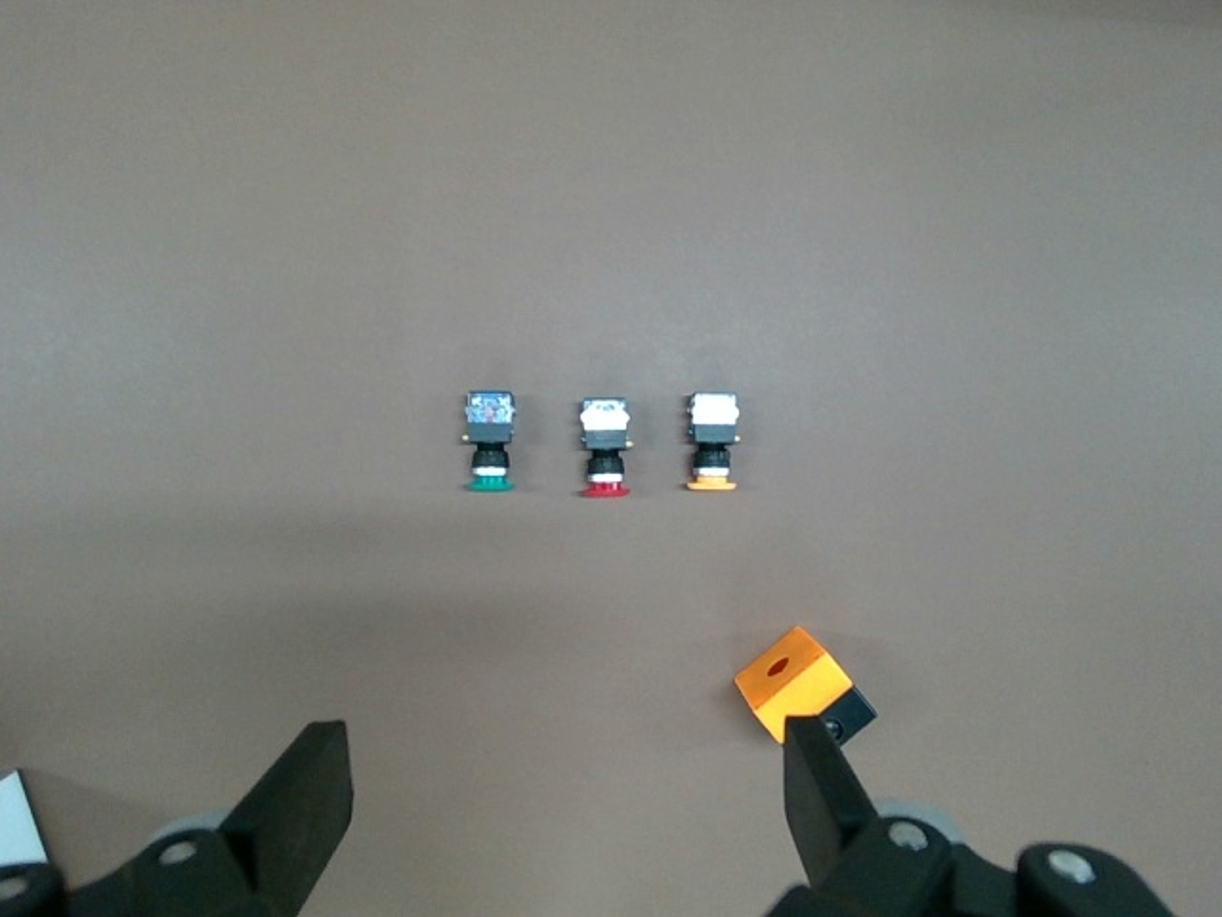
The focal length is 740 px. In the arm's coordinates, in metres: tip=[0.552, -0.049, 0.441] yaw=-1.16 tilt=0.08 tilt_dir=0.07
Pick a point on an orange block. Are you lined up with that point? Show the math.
Orange block: pixel (795, 679)
Spot straight below the gripper: (583, 513)
Offset right in the image ≈ 0.156 m
Offset up in the image ≈ -0.120 m
Image right, in the arm's axes = (cos(yaw), sin(yaw)) = (cos(-1.16), sin(-1.16)) = (0.399, -0.917)
Image up, in the arm's axes = (-sin(yaw), cos(yaw)) = (0.917, 0.399)
Move = offset right × image right + offset up × image up = 0.156 × (0.399, -0.917) + (-0.120) × (0.917, 0.399) = (-0.048, -0.191) m
Goal = tip + move = (0.552, -0.049) + (-0.048, -0.191) = (0.504, -0.240) m
Distance to move = √((-0.048)² + (-0.191)²) = 0.197 m
Lined up (within 0.02 m)? 0.197 ≥ 0.02, so no
